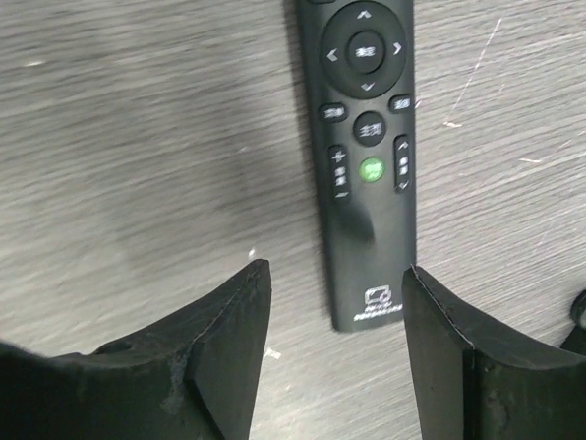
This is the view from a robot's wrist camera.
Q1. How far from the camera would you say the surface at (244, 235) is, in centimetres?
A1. 16.8

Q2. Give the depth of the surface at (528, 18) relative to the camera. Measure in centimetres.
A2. 15.9

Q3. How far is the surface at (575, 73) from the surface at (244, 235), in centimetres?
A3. 15.9

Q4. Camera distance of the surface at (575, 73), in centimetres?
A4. 17.3

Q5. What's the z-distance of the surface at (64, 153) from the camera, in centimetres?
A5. 14.5

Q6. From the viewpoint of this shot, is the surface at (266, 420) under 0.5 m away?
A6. Yep

